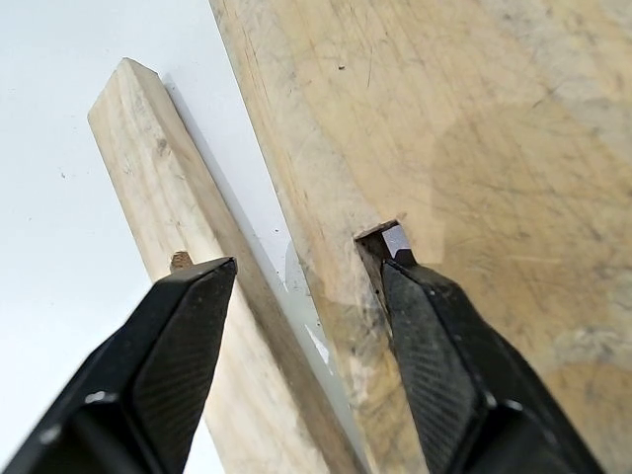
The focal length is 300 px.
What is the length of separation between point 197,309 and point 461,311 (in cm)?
6.1

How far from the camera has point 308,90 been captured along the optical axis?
119 millimetres

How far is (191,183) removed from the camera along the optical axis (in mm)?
133

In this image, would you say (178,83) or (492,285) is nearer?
(492,285)

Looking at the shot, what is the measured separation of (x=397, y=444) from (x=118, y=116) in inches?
7.38

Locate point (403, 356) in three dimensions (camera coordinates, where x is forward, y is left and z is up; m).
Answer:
(0.079, -0.023, -0.028)

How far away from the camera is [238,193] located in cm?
14.6

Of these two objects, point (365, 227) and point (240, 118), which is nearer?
point (365, 227)

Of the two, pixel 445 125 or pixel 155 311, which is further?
pixel 445 125

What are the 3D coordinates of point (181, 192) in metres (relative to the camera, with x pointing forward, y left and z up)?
(0.132, 0.059, 0.027)

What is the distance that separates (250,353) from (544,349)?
93 mm

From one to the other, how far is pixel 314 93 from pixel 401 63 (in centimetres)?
3.3

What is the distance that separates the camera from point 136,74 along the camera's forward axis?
148 mm

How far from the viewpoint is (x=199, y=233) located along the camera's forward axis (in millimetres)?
126

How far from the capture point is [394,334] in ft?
0.277

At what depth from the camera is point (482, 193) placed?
3.81 inches

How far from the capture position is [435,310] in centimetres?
6.4

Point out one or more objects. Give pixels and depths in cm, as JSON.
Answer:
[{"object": "board", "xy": [494, 147], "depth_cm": 9.9}, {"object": "short crossbar", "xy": [169, 188], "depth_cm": 13.5}]
